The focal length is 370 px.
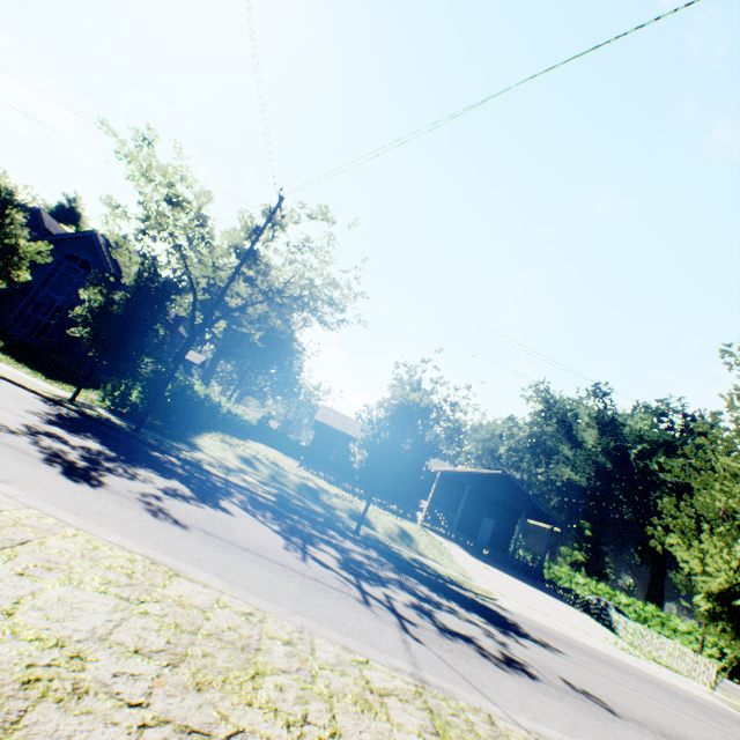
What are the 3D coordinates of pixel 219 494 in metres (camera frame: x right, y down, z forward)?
(-4.32, 3.56, 10.59)

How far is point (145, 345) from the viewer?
15.5m

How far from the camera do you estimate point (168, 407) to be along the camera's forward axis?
20.8m

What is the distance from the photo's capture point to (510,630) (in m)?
10.6

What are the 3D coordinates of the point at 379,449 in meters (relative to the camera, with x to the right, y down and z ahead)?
(0.40, 3.20, 14.93)

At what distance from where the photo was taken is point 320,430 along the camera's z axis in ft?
108

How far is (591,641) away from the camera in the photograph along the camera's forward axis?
15531mm

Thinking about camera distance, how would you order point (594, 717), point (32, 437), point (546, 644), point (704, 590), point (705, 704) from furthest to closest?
point (705, 704) → point (546, 644) → point (32, 437) → point (594, 717) → point (704, 590)

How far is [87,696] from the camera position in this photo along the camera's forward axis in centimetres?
244

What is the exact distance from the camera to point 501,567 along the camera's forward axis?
25828mm

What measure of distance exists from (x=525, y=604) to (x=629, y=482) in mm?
57465

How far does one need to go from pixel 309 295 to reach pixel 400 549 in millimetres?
15660

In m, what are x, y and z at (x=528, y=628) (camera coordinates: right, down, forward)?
(5.22, 8.48, 12.15)

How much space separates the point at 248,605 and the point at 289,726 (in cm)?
196

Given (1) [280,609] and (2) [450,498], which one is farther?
(2) [450,498]

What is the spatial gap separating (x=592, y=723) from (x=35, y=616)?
8.41 metres

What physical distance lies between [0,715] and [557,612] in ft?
78.5

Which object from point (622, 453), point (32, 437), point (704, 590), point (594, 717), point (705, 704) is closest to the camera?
point (704, 590)

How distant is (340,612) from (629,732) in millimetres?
5964

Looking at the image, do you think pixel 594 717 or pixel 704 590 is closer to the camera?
pixel 704 590

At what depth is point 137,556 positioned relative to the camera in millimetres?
4605

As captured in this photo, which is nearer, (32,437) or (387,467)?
(32,437)

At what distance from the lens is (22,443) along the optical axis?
696 cm
